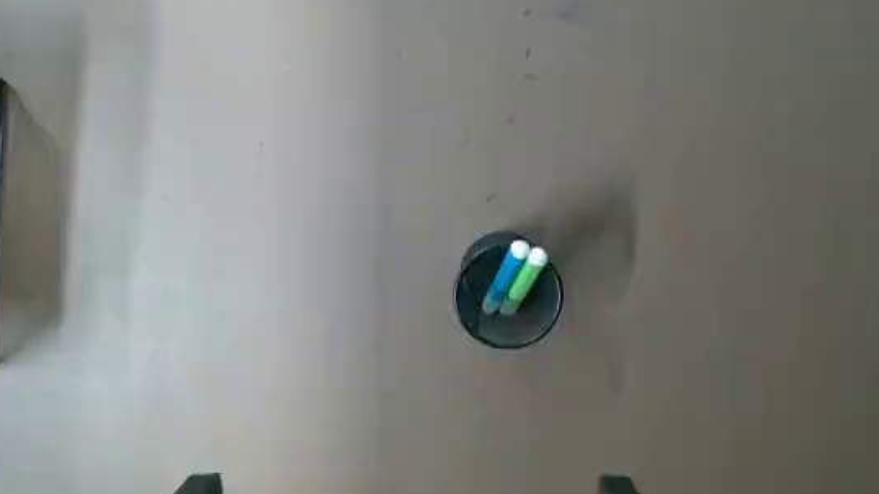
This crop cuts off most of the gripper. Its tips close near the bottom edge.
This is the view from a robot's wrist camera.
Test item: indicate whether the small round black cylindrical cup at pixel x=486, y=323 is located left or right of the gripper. Right.
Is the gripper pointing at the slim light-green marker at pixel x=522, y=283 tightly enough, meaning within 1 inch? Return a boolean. False
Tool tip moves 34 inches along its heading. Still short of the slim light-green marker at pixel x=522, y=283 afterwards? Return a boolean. False
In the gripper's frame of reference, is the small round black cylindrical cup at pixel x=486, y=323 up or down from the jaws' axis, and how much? 2.0 inches down.
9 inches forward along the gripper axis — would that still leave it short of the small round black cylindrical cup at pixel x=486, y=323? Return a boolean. True
